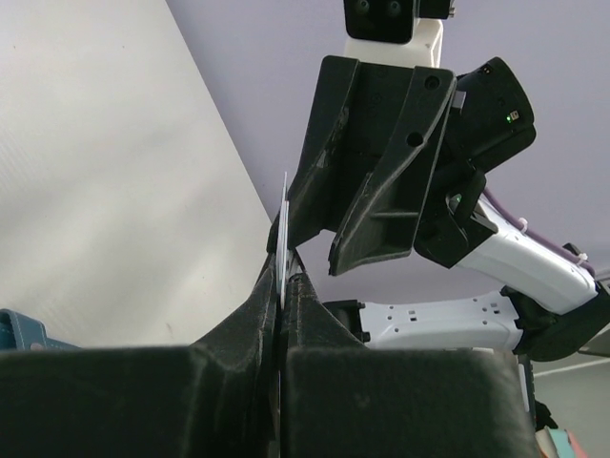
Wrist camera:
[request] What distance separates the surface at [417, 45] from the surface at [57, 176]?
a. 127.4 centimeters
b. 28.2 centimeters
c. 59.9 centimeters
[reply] b
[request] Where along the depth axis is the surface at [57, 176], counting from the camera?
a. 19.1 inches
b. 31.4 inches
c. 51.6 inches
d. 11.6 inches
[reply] d
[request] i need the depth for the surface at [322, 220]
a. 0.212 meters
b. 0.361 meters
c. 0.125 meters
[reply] a
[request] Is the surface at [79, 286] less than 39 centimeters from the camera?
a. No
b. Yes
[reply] b
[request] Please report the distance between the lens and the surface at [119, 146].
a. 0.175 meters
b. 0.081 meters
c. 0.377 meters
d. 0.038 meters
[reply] c
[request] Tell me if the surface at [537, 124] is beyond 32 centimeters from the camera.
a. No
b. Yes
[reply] b
